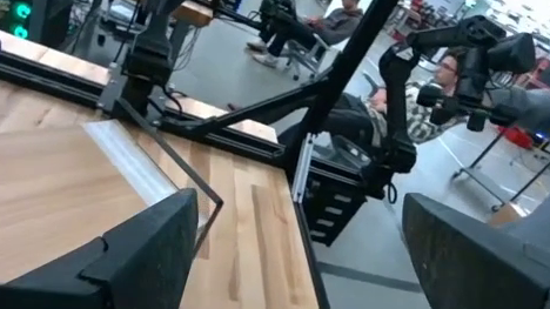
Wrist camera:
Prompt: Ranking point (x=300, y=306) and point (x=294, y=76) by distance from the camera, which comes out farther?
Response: point (x=294, y=76)

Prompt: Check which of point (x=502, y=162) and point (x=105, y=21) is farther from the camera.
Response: point (x=502, y=162)

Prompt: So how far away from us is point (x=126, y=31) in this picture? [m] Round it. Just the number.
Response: 2.5

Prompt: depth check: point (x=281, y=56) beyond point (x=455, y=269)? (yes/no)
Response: yes

